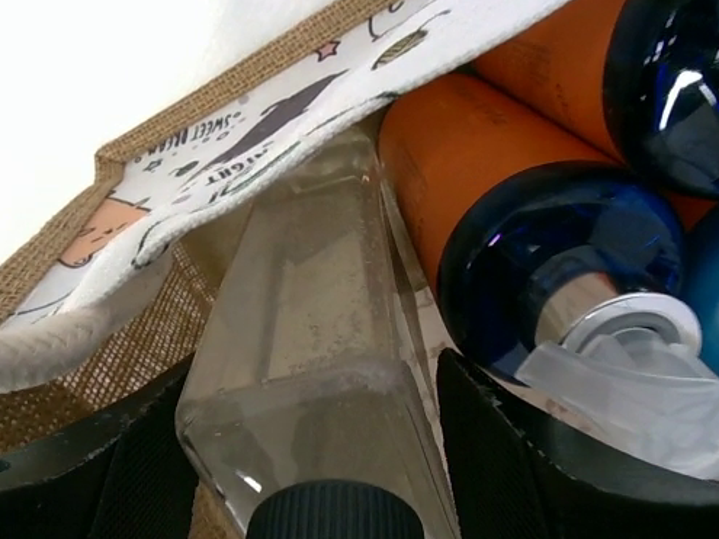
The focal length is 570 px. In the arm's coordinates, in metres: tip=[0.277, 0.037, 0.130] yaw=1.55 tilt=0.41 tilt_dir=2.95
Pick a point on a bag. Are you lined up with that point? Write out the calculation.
Bag: at (99, 302)
Where the gripper would land: (322, 359)
Offset right in the picture ≈ -0.041 m
Offset up in the picture ≈ 0.038 m
Picture right, in the arm's axes = (cos(yaw), sin(yaw)) = (cos(1.55), sin(1.55)) = (0.021, 1.000)
Picture up, in the arm's axes = (-sin(yaw), cos(yaw)) = (-1.000, 0.021)
Move = offset right · picture right + offset up · picture up = -0.041 · (0.021, 1.000) + 0.038 · (-1.000, 0.021) = (-0.039, -0.040) m
New position = tip + move = (0.277, 0.037) + (-0.039, -0.040) = (0.238, -0.003) m
Distance to move = √((-0.039)² + (-0.040)²) = 0.056 m
Lined up (within 0.02 m)? 0.056 ≥ 0.02, so no
